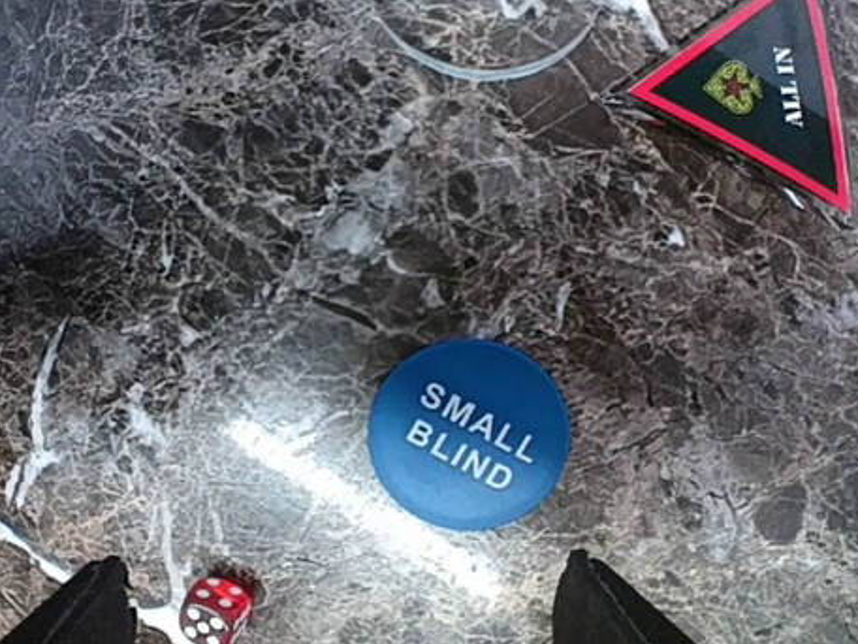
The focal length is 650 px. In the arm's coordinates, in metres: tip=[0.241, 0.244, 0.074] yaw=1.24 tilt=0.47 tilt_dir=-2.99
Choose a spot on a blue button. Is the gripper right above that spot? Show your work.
Blue button: pixel (469, 439)
Where the gripper would land: (402, 476)
Gap right in the picture ≈ 0.017 m
Gap up in the picture ≈ 0.010 m
Picture right, in the arm's axes = (cos(yaw), sin(yaw)) = (cos(1.24), sin(1.24)) = (0.325, 0.946)
Picture up, in the arm's axes = (-sin(yaw), cos(yaw)) = (-0.946, 0.325)
Move = gap right × picture right + gap up × picture up = 0.017 × (0.325, 0.946) + 0.010 × (-0.946, 0.325) = (-0.004, 0.019) m
Goal = tip + move = (0.241, 0.244) + (-0.004, 0.019) = (0.237, 0.263) m
Length of the move = √((-0.004)² + 0.019²) = 0.019 m
Lined up (within 0.02 m)? 0.019 < 0.02, so yes
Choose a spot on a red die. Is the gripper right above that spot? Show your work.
Red die: pixel (215, 611)
Where the gripper would land: (402, 476)
Gap right in the picture ≈ -0.047 m
Gap up in the picture ≈ -0.041 m
Picture right, in the arm's axes = (cos(yaw), sin(yaw)) = (cos(1.24), sin(1.24)) = (0.325, 0.946)
Picture up, in the arm's axes = (-sin(yaw), cos(yaw)) = (-0.946, 0.325)
Move = gap right × picture right + gap up × picture up = -0.047 × (0.325, 0.946) + (-0.041) × (-0.946, 0.325) = (0.024, -0.058) m
Goal = tip + move = (0.241, 0.244) + (0.024, -0.058) = (0.265, 0.186) m
Length of the move = √(0.024² + (-0.058)²) = 0.063 m
Lined up (within 0.02 m)? 0.063 ≥ 0.02, so no
